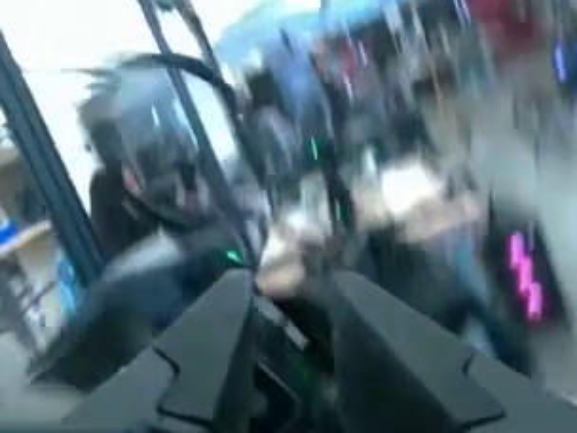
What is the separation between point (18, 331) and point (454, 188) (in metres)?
3.753

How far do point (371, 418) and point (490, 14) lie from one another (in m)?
5.028

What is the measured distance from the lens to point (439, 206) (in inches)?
90.60

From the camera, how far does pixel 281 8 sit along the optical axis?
424.3cm

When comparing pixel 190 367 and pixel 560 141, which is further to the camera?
pixel 560 141

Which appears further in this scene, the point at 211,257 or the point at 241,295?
the point at 211,257

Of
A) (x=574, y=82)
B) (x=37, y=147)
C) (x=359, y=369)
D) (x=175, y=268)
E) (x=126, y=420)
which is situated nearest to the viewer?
(x=126, y=420)

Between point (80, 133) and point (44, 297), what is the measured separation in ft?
6.470

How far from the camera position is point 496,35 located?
184.44 inches

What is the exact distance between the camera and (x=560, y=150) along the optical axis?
5.004 m

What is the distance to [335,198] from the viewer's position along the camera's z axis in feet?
7.871

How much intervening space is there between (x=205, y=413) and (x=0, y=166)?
5572mm

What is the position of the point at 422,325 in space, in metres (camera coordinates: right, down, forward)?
(0.018, 0.014, 0.085)

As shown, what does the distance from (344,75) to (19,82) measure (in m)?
4.078

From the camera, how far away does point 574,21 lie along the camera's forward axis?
469.4 cm

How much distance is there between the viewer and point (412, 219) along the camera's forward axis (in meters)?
2.263

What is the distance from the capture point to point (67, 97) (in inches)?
153.48

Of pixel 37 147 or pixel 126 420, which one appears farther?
pixel 37 147

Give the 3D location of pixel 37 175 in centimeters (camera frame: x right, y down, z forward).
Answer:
(-28.8, -4.7, 68.4)

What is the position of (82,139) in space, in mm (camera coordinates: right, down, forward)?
(-1356, -506, 3945)

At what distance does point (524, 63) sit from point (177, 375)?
16.878 feet

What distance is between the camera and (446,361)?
7.5 centimetres

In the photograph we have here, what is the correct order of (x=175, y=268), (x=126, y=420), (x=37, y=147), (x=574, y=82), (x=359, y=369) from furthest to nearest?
(x=574, y=82), (x=37, y=147), (x=175, y=268), (x=359, y=369), (x=126, y=420)
